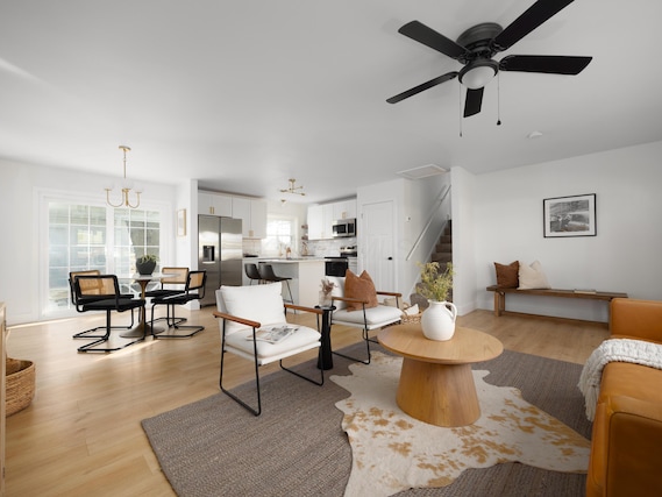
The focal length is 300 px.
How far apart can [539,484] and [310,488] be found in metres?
1.06

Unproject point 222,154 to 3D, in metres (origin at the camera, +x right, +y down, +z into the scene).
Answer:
(-1.52, -1.33, 4.23)

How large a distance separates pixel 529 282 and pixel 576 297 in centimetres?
61

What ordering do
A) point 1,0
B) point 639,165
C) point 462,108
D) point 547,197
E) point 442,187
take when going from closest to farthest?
point 1,0 < point 462,108 < point 639,165 < point 547,197 < point 442,187

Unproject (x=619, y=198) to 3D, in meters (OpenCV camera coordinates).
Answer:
(4.11, -0.71, 4.13)

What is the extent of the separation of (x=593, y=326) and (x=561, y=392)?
2811 millimetres

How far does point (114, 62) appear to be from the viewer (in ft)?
7.19

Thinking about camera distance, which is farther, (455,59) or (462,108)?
(462,108)

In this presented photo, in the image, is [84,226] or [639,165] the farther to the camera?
[84,226]

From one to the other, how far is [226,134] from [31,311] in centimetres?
424

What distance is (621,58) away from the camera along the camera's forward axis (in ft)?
7.04

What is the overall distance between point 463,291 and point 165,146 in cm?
491

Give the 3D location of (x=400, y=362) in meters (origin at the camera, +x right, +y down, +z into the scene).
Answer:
(0.67, 1.09, 2.82)

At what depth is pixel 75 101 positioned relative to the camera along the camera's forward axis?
9.05 ft

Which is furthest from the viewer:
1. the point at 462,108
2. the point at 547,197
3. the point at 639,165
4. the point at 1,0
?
the point at 547,197

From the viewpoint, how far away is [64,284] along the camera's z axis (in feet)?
16.5

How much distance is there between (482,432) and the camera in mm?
1745

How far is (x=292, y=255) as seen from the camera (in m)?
8.57

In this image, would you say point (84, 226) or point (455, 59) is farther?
point (84, 226)

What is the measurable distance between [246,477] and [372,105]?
2.97m

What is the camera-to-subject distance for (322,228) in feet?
26.1

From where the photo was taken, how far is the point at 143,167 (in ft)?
15.8

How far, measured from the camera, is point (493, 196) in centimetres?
527
